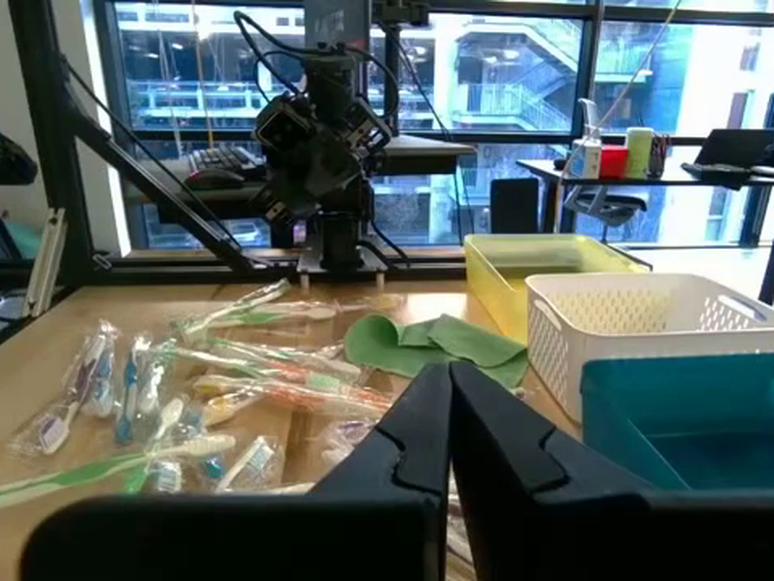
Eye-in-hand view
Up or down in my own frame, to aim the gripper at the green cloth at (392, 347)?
Down
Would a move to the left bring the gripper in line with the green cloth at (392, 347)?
Yes
